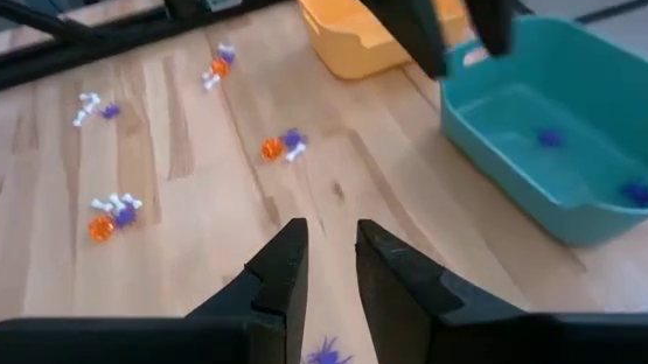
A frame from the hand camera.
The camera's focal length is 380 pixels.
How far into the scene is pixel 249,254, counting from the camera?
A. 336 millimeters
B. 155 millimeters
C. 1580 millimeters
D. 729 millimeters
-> A
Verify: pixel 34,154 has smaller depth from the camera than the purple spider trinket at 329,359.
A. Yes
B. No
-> B
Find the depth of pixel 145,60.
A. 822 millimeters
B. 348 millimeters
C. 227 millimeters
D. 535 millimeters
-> D
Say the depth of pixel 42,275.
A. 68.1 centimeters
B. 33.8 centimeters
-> B
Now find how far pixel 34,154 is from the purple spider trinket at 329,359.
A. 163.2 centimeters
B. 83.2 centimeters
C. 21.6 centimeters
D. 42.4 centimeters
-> D
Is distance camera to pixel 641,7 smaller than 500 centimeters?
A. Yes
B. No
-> A
